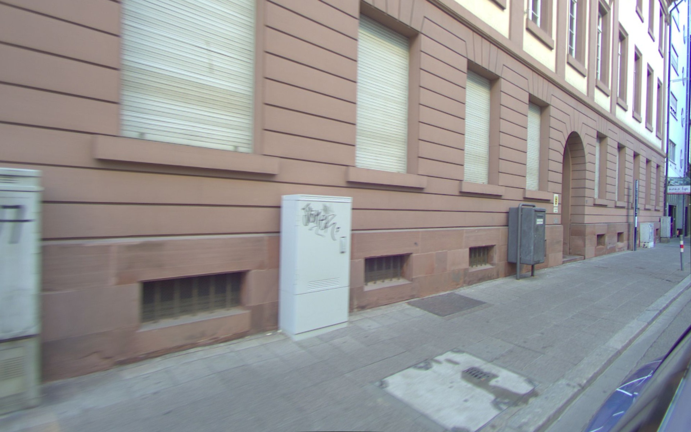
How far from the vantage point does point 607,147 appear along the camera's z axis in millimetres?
12637

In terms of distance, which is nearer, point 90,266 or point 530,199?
point 90,266

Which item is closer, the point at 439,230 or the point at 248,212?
the point at 248,212

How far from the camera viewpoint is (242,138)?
13.0ft

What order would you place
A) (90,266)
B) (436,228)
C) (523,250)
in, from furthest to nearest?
(523,250) > (436,228) > (90,266)

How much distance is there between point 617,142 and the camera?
13.1 meters

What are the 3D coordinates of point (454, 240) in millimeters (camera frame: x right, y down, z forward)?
(1977, 474, 6219)

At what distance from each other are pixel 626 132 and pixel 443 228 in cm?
1277

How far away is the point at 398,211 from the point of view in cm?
531

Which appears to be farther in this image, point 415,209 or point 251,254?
point 415,209

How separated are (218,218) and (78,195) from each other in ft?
3.75

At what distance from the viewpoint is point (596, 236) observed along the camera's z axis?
1156 cm

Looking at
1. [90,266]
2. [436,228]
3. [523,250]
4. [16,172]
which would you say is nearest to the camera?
[16,172]

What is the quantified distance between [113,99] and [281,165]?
1.65 m

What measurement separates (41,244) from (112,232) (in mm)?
543

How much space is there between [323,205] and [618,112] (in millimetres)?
14228

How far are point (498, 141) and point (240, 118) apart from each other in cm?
559

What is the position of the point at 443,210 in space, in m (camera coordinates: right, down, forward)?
(1.74, -0.03, 6.08)

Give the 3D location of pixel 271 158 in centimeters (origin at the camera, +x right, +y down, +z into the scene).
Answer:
(-75, -55, 385)

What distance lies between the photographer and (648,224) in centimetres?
1602

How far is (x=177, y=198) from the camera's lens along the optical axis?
331 centimetres

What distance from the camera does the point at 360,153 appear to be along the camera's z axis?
5113 millimetres

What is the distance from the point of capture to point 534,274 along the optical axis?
783 cm
